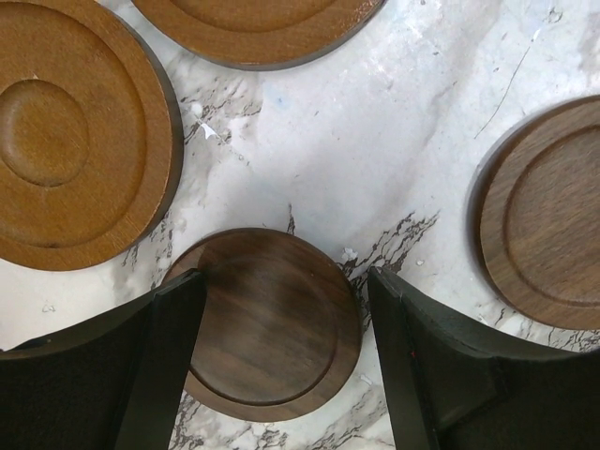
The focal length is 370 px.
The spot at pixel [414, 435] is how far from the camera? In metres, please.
0.092 metres
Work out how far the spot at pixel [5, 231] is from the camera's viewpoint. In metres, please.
0.150 metres
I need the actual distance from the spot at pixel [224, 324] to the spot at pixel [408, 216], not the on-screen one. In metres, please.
0.089 metres
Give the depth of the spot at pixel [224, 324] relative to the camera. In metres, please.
0.157 metres
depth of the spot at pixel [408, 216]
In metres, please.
0.147 metres
